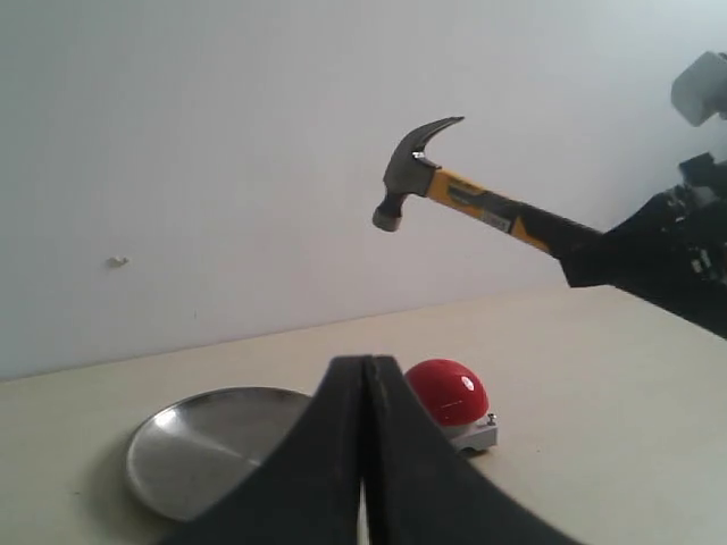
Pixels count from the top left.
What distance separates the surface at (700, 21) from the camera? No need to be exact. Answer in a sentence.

The surface at (700, 21) sits about 1.10 meters away.

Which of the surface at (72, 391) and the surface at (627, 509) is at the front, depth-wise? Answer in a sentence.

The surface at (627, 509) is the nearer one.

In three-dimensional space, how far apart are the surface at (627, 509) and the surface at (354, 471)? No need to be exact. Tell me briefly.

~0.50 meters

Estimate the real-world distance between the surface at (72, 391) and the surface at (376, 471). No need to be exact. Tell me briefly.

About 0.62 meters apart.

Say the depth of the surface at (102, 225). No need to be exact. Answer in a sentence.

The depth is 0.63 meters.

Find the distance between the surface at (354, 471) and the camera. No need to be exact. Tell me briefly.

Roughly 0.08 meters from the viewpoint.

